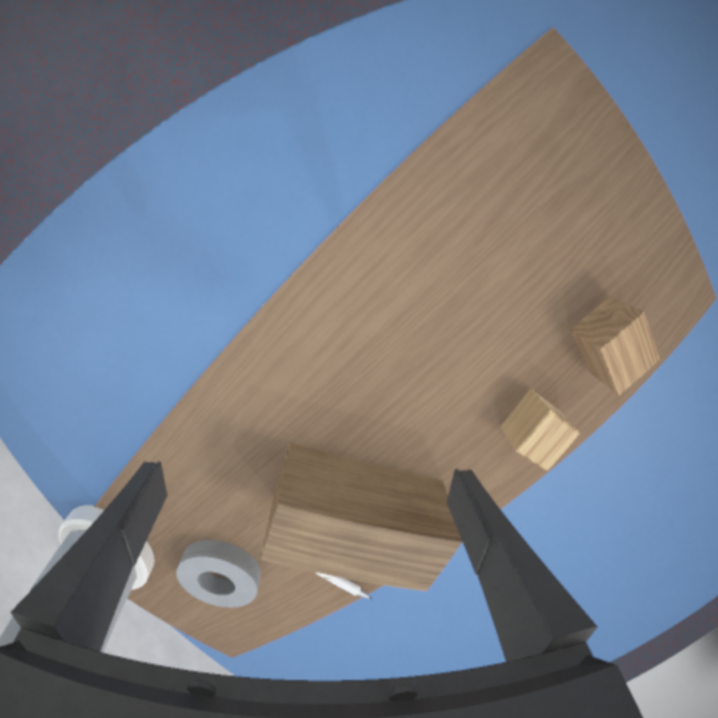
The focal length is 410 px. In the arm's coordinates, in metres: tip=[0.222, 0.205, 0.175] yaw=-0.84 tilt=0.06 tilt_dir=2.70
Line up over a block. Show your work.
Block: pixel (359, 521)
Where the gripper would land: (322, 356)
Offset right in the image ≈ 0.025 m
Offset up in the image ≈ -0.069 m
Image right, in the arm's axes = (cos(yaw), sin(yaw)) = (cos(-0.84), sin(-0.84)) = (0.667, -0.745)
Image up, in the arm's axes = (-sin(yaw), cos(yaw)) = (0.745, 0.667)
Move = offset right × image right + offset up × image up = 0.025 × (0.667, -0.745) + (-0.069) × (0.745, 0.667) = (-0.035, -0.065) m
Target = tip + move = (0.222, 0.205) + (-0.035, -0.065) = (0.187, 0.140) m
Length of the move = √((-0.035)² + (-0.065)²) = 0.074 m
Already lined up (within 0.02 m)? 0.074 ≥ 0.02, so no
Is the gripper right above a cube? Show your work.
Cube: pixel (539, 430)
Where the gripper would land: (322, 356)
Offset right in the image ≈ 0.128 m
Offset up in the image ≈ -0.026 m
Image right, in the arm's axes = (cos(yaw), sin(yaw)) = (cos(-0.84), sin(-0.84)) = (0.667, -0.745)
Image up, in the arm's axes = (-sin(yaw), cos(yaw)) = (0.745, 0.667)
Move = offset right × image right + offset up × image up = 0.128 × (0.667, -0.745) + (-0.026) × (0.745, 0.667) = (0.066, -0.113) m
Target = tip + move = (0.222, 0.205) + (0.066, -0.113) = (0.288, 0.092) m
Length of the move = √(0.066² + (-0.113)²) = 0.131 m
Lined up (within 0.02 m)? 0.131 ≥ 0.02, so no
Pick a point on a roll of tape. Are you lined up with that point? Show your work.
Roll of tape: pixel (225, 564)
Where the gripper would land: (322, 356)
Offset right in the image ≈ -0.066 m
Offset up in the image ≈ -0.164 m
Image right, in the arm's axes = (cos(yaw), sin(yaw)) = (cos(-0.84), sin(-0.84)) = (0.667, -0.745)
Image up, in the arm's axes = (-sin(yaw), cos(yaw)) = (0.745, 0.667)
Move = offset right × image right + offset up × image up = -0.066 × (0.667, -0.745) + (-0.164) × (0.745, 0.667) = (-0.166, -0.060) m
Target = tip + move = (0.222, 0.205) + (-0.166, -0.060) = (0.056, 0.145) m
Length of the move = √((-0.166)² + (-0.060)²) = 0.177 m
Lined up (within 0.02 m)? 0.177 ≥ 0.02, so no
